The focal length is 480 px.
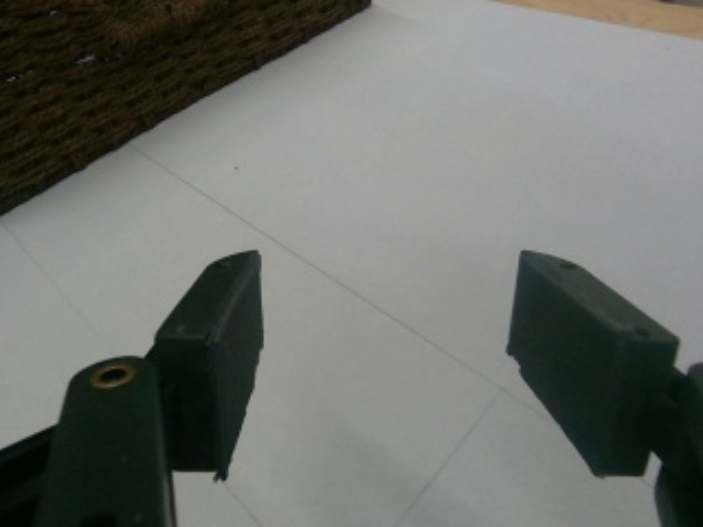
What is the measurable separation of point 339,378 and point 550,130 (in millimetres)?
193

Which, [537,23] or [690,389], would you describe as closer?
[690,389]

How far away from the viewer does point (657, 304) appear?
19.5 centimetres

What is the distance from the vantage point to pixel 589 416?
0.077 metres

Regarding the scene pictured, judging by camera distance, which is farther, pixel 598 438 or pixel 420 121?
pixel 420 121

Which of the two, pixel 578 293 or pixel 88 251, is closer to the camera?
pixel 578 293

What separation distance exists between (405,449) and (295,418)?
0.043 meters

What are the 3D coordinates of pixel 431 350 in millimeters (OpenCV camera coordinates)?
(32, 35, 194)

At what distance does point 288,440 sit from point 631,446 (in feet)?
0.422

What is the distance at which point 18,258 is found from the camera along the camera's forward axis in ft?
0.857

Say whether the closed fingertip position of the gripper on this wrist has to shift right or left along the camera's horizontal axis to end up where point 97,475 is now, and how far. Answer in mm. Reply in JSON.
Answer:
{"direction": "left", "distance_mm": 33}

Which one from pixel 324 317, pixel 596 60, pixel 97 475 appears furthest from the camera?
pixel 596 60

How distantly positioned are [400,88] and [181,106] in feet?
0.516

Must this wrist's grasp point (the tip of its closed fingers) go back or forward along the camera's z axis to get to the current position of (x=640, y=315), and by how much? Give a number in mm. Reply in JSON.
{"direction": "back", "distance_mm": 37}

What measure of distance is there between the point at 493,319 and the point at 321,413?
80mm

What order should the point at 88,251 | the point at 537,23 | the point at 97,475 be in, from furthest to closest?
the point at 537,23 > the point at 88,251 > the point at 97,475

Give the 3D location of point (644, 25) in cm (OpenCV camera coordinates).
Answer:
(23.2, -18.9, 37.9)

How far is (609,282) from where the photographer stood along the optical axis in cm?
20.5

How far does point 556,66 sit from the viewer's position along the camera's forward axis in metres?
0.320

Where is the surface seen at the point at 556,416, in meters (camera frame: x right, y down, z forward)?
(0.037, 0.028, 0.086)

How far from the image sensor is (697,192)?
0.232 m

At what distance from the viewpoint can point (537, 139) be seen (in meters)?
0.273

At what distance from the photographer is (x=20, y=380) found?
20.8cm

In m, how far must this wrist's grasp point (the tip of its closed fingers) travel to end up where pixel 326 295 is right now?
0.109

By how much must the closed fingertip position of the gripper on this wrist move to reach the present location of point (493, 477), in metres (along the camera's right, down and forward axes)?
(0.040, 0.065, 0.047)

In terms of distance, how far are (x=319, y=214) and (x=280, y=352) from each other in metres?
0.084

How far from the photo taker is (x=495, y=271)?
0.709ft
